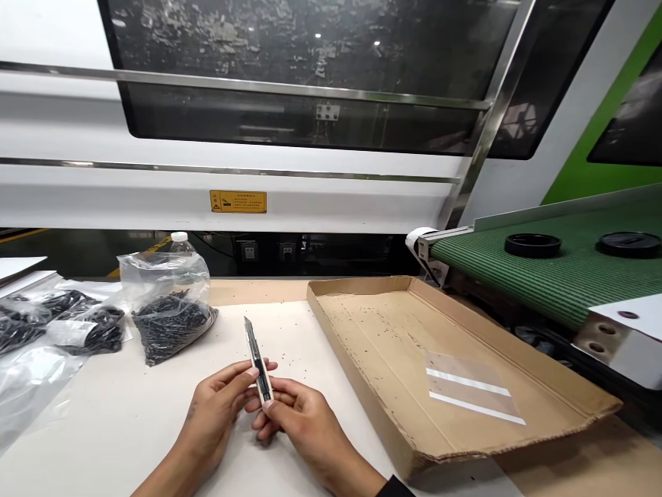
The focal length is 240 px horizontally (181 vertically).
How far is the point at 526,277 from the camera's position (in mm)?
415

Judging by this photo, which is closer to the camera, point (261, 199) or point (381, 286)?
point (261, 199)

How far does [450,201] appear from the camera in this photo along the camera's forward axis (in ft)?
2.420

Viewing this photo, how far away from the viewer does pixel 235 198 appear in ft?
2.050

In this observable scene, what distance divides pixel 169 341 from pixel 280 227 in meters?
0.452

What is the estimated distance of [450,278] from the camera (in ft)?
2.302

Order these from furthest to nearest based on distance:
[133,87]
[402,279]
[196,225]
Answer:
[402,279]
[196,225]
[133,87]

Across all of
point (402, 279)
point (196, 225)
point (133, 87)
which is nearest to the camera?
point (133, 87)

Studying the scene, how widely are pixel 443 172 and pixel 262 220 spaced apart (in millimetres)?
523

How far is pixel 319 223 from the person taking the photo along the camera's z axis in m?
0.718

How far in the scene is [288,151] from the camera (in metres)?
0.715

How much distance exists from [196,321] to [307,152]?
654mm

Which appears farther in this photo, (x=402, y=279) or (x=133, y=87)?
(x=402, y=279)

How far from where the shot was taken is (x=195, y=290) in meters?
0.449

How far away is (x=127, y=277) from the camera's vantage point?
394 mm

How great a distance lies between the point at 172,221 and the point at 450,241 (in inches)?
28.13

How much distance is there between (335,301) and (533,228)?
48.6 centimetres

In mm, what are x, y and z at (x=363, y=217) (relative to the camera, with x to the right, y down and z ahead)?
(93, -123, 731)

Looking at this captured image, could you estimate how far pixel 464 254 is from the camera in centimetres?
52.1

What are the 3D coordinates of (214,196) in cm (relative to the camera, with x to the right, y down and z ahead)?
(-31.4, -18.7, 61.1)

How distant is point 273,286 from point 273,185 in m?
0.373

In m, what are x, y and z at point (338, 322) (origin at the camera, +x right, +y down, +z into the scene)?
(0.015, 0.220, 0.550)
